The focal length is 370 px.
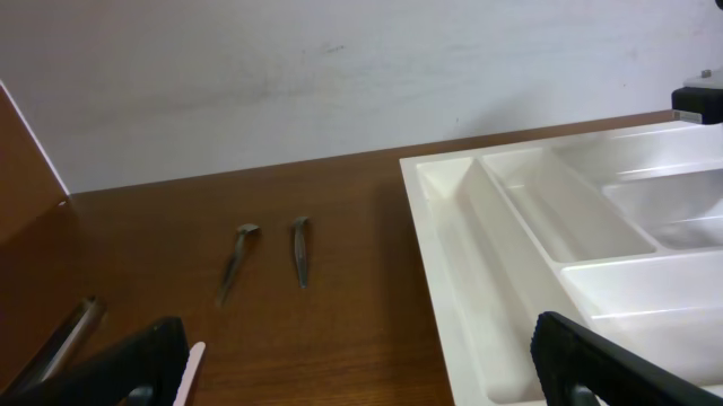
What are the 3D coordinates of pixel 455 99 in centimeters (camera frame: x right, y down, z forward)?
(14.9, -16.9, 59.2)

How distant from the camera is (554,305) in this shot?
27.3 centimetres

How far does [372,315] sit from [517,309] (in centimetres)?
12.3

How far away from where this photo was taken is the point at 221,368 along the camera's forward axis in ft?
0.964

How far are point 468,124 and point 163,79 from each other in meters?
0.495

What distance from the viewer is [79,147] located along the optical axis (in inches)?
24.42

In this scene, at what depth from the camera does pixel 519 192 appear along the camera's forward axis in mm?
453

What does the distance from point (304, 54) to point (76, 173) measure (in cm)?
46.2

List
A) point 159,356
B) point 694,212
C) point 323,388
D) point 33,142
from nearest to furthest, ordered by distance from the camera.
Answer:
point 159,356, point 323,388, point 694,212, point 33,142

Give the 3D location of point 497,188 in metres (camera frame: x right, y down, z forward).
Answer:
(0.138, -0.016, 0.376)

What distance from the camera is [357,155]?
626 millimetres

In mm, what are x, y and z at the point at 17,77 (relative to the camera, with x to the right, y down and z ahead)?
(-541, -199, 569)

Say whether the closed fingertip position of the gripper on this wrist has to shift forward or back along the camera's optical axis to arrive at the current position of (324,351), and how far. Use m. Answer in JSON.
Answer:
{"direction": "forward", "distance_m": 0.200}

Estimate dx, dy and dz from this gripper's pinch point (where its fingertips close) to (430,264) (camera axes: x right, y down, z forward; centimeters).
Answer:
(5.4, 1.4, 19.4)

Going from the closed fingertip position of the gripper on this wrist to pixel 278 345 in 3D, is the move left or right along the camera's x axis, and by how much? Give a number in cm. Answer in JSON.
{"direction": "left", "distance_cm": 7.0}

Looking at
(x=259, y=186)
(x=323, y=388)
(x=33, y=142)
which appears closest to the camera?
(x=323, y=388)

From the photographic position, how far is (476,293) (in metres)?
0.330

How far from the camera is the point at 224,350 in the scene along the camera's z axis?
0.309 metres

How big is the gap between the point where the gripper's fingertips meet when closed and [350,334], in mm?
224

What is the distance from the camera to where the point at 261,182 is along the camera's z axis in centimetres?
58.5

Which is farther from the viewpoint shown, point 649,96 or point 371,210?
point 649,96

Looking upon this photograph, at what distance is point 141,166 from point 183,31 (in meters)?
0.247

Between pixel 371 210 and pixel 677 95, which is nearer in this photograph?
pixel 677 95

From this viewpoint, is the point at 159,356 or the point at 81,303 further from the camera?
the point at 81,303

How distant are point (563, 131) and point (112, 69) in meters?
0.718

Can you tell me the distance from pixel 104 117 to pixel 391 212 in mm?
506

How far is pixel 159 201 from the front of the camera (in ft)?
1.911
